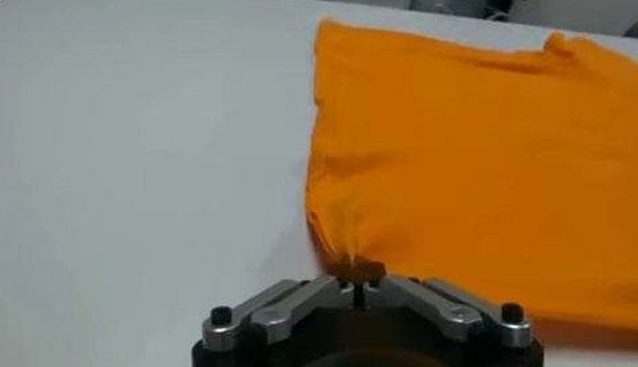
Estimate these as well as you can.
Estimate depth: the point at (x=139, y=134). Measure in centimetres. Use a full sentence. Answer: Looking through the camera, the point at (x=139, y=134) is about 35.1 centimetres away.
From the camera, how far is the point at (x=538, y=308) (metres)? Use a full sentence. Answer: Along the camera's viewing axis, the point at (x=538, y=308) is 0.270 metres out.
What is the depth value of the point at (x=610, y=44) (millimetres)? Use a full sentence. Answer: The point at (x=610, y=44) appears at a camera distance of 655 millimetres.
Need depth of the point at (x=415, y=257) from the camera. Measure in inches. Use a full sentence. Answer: The point at (x=415, y=257) appears at a camera distance of 11.4 inches.
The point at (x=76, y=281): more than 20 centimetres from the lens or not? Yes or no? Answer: Yes
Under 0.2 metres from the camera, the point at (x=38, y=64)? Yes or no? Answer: No
